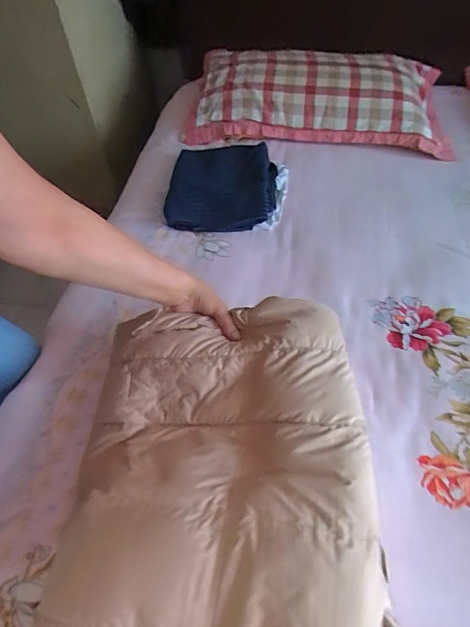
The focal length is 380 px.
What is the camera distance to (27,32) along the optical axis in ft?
3.716

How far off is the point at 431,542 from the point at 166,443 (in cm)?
37.1

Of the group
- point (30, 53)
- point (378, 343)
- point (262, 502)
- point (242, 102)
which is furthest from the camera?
point (30, 53)

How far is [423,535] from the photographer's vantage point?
0.504 metres

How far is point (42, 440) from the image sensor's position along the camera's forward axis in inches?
23.54

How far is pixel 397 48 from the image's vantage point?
0.995 metres

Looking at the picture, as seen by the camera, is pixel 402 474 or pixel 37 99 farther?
pixel 37 99

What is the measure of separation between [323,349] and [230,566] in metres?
0.281

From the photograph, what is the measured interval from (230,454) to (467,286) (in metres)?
0.582

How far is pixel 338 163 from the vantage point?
108.4cm

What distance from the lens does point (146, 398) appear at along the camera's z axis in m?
0.547

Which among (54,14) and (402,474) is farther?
(54,14)

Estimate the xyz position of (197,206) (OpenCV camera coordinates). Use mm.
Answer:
(-90, -254, 906)

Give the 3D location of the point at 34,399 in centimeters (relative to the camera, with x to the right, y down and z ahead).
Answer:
(-34.1, 14.6, 64.7)

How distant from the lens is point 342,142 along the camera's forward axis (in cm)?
106.0

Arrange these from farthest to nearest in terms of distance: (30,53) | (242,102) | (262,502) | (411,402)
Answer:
(30,53)
(242,102)
(411,402)
(262,502)

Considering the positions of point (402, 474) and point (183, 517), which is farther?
point (402, 474)

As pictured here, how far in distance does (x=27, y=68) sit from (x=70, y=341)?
40.57 inches

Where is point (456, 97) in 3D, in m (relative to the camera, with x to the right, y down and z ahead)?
(0.654, -0.638, 1.122)

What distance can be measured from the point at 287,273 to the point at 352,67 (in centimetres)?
67.3

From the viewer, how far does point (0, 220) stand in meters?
0.331

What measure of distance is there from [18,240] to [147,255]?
18.3 cm

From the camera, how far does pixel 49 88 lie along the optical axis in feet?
4.064
